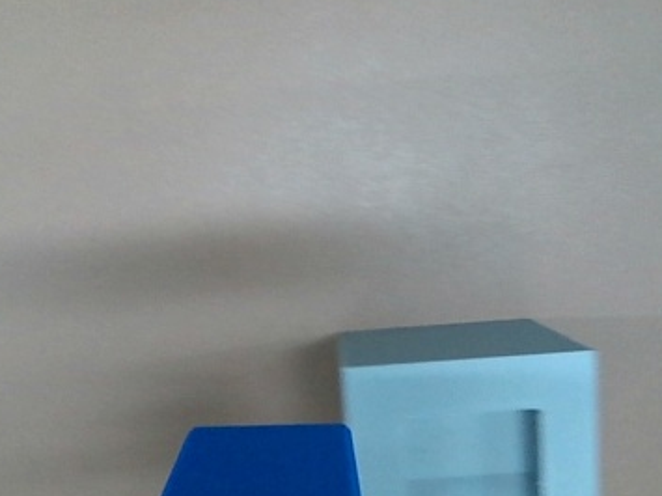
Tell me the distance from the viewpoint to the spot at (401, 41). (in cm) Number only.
32.6
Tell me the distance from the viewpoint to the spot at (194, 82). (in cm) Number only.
32.6
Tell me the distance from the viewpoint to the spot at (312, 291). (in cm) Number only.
33.2
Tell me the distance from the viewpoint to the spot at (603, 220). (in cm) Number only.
33.2
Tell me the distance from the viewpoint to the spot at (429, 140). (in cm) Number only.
32.9
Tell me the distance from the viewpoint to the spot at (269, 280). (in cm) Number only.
33.1
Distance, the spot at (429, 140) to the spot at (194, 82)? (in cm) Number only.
10.8
